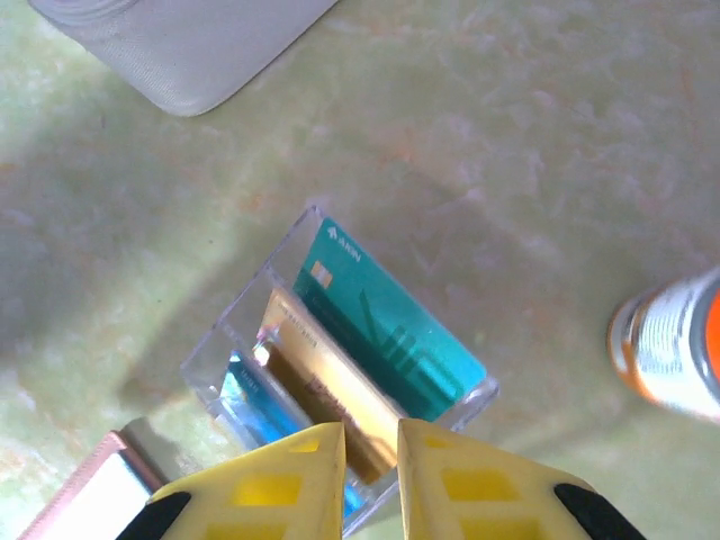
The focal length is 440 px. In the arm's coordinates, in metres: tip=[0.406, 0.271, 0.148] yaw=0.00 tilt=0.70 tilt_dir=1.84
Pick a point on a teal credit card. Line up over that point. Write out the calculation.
Teal credit card: at (398, 343)
Spot straight below the gripper: (418, 409)
Gap right in the picture ≈ -0.005 m
Gap up in the picture ≈ 0.026 m
Picture right, in the arm's axes = (cos(yaw), sin(yaw)) = (cos(0.00), sin(0.00)) = (1.000, 0.000)
Picture up, in the arm's axes = (-sin(yaw), cos(yaw)) = (0.000, 1.000)
Move = gap right · picture right + gap up · picture up = -0.005 · (1.000, 0.000) + 0.026 · (0.000, 1.000) = (-0.005, 0.026) m
Goal = tip + move = (0.406, 0.271) + (-0.005, 0.026) = (0.401, 0.297) m
Length of the move = √((-0.005)² + 0.026²) = 0.026 m
Lined up before the move (within 0.02 m)? 0.026 ≥ 0.02, so no
